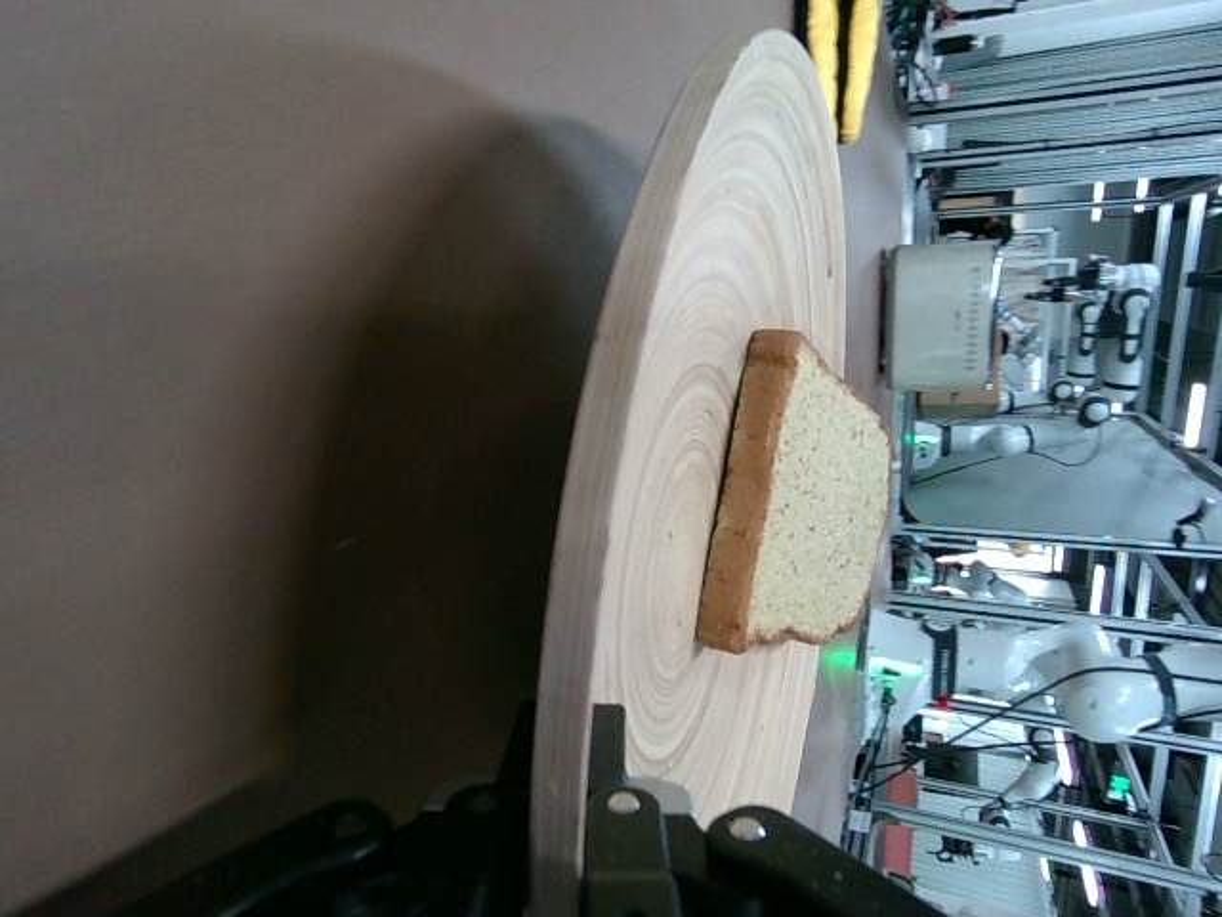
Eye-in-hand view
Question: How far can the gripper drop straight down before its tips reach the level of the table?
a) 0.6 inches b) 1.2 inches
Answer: b)

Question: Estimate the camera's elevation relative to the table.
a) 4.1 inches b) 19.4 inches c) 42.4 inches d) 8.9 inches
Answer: a)

